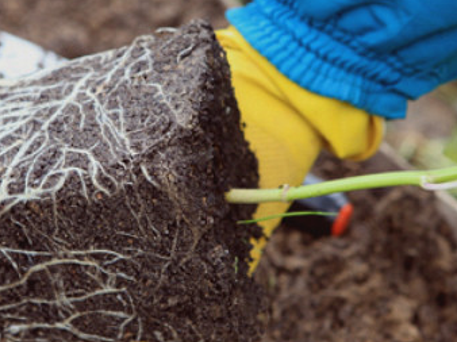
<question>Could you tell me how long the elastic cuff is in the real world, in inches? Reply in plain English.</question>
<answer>Measured along its longest side, the elastic cuff is about 3.1 inches.</answer>
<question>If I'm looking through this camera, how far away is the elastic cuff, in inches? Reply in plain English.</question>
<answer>The elastic cuff sits 15.4 inches from the camera.</answer>
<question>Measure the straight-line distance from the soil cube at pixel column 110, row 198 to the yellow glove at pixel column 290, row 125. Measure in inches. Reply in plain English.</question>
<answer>The distance of the soil cube at pixel column 110, row 198 from the yellow glove at pixel column 290, row 125 is about 3.5 inches.</answer>
